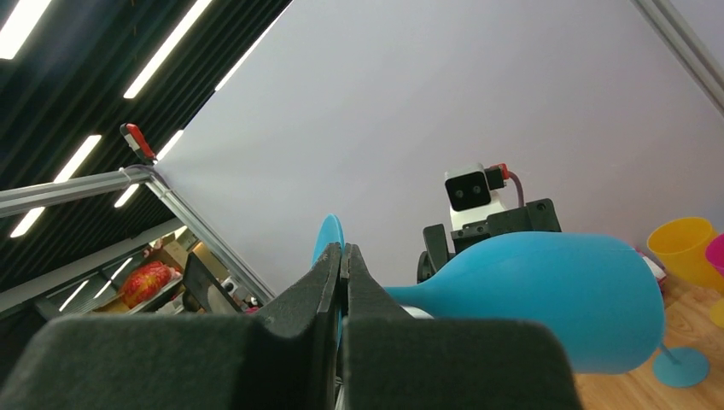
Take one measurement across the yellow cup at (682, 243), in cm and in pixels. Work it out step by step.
Physical size: about 9.6 cm
Edges: (679, 219), (688, 281)
Apparent size = sqrt((688 - 679)^2 + (281 - 219)^2) = 63 px
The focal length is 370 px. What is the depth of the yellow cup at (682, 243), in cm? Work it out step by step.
Distance = focal length * physical size / apparent size = 370 * 9.6 / 63 = 56.4 cm
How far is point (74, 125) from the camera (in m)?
2.35
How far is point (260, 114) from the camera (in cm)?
84.0
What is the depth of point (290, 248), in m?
0.91
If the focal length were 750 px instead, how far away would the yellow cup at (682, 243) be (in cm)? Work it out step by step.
Distance = focal length * physical size / apparent size = 750 * 9.6 / 63 = 114.3 cm
